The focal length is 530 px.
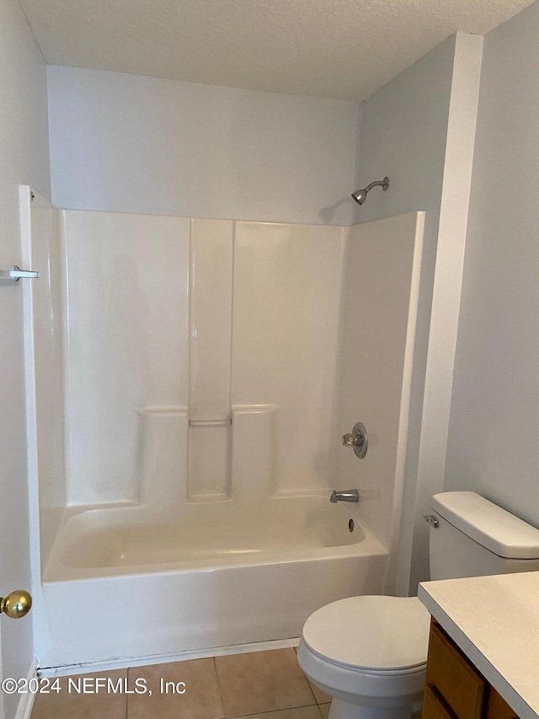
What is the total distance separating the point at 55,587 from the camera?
1928mm

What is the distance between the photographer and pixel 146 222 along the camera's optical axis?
2408 mm

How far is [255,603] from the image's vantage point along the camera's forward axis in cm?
210

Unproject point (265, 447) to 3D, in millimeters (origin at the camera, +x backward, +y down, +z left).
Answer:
(-2670, 443, 19)

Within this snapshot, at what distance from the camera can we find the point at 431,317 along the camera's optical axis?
1.91 m

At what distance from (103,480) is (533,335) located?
6.48 ft

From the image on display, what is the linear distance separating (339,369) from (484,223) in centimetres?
114

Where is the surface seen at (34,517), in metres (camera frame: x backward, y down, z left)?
(-1.92, 0.57, 0.85)

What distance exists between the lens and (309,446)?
2770mm

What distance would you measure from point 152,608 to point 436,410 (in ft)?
4.29

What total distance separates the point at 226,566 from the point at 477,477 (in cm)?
99

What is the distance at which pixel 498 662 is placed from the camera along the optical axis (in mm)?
943

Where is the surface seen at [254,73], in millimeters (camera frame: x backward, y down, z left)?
(-2207, -1193, 62)

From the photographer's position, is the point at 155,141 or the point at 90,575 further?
the point at 155,141

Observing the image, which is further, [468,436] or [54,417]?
[54,417]

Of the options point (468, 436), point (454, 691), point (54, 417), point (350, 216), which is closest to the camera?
point (454, 691)

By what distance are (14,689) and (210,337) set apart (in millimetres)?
1546

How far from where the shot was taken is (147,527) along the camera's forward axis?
2.57 m

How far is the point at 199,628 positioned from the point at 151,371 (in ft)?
3.72

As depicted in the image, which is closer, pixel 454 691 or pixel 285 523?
pixel 454 691

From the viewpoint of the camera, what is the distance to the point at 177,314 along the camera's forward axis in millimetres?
2514

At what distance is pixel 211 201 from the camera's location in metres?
2.46

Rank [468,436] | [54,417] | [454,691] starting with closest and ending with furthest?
[454,691] → [468,436] → [54,417]
